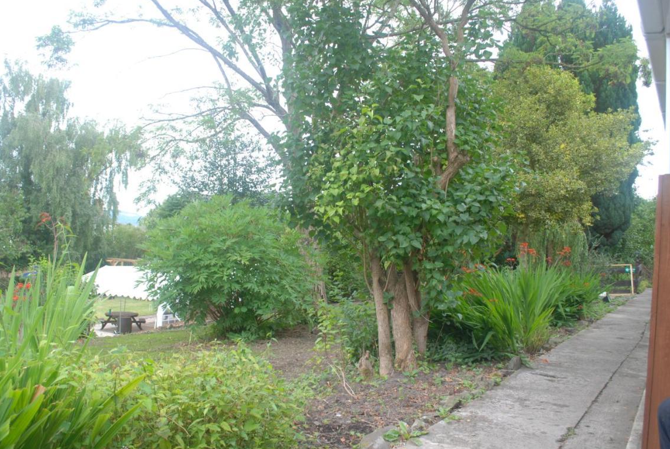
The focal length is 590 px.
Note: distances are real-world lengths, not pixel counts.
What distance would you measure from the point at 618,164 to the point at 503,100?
11117mm

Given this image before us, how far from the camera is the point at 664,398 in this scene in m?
2.81

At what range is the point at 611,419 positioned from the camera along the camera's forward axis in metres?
4.74

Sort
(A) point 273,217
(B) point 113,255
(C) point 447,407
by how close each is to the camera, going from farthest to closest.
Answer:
(B) point 113,255 > (A) point 273,217 > (C) point 447,407

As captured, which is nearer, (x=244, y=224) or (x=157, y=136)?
(x=244, y=224)

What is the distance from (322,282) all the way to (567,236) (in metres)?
9.65

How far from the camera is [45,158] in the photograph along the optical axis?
27034 millimetres

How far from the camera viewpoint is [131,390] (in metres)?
2.66

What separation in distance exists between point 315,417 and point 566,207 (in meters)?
12.0

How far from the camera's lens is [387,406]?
487 centimetres

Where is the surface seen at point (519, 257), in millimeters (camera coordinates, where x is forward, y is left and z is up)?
(10572, -3279, -595)

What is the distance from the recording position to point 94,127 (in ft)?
92.7

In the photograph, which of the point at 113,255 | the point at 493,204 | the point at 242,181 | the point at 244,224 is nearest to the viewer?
the point at 493,204

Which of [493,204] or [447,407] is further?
[493,204]

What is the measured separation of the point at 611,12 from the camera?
66.3ft

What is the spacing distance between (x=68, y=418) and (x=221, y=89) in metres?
13.9

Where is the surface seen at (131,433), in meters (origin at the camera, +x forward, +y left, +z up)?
(2.70, 0.94, -0.96)

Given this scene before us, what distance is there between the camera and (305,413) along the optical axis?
453 cm

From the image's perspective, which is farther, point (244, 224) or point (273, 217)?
point (244, 224)

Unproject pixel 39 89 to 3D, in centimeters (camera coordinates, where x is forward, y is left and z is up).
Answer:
(2801, 1421, 647)

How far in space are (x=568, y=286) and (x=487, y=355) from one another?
15.4 ft

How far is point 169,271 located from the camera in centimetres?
931

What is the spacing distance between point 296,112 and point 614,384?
442cm
